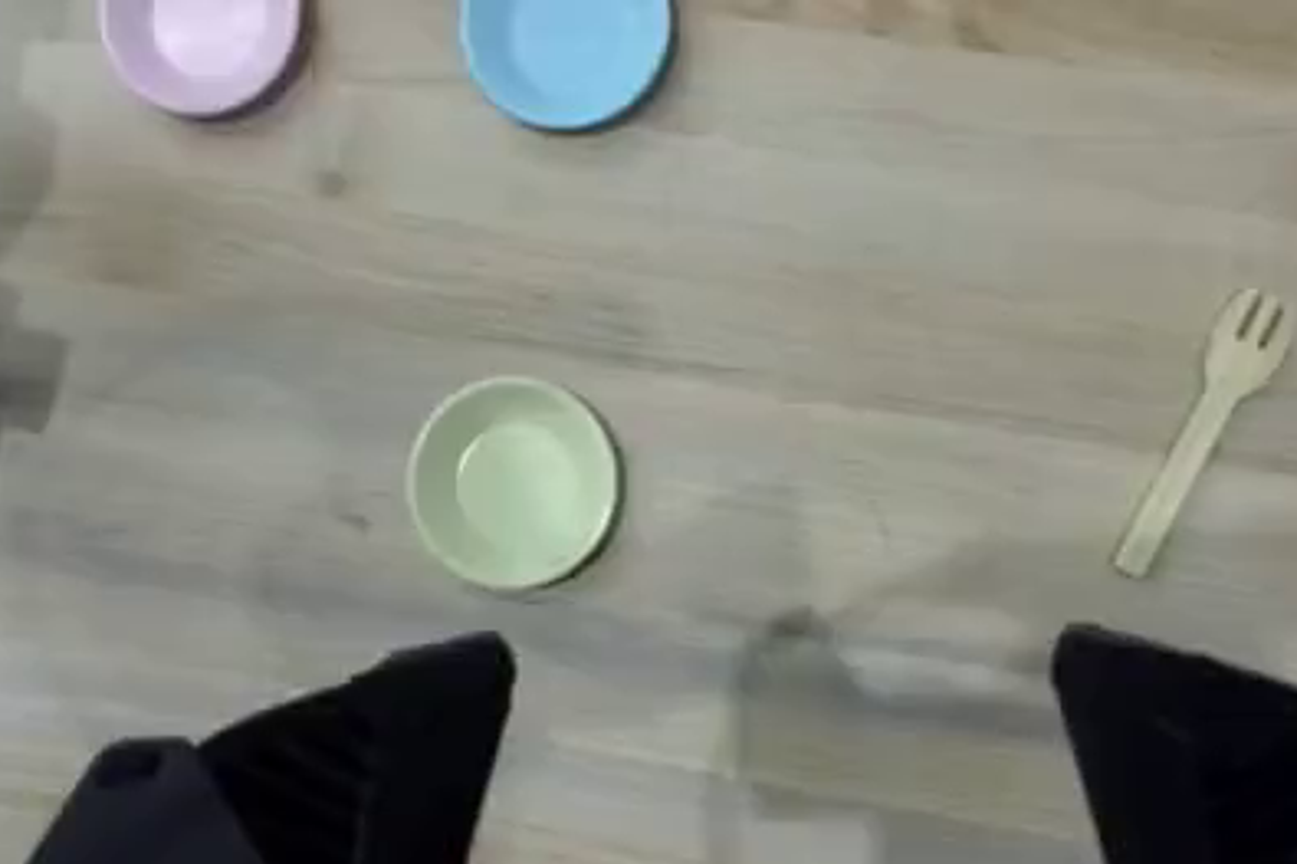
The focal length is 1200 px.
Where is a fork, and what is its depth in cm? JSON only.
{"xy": [1203, 432], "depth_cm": 43.4}
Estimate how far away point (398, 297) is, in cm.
46.1
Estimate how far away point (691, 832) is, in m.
0.45
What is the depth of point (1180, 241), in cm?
43.9
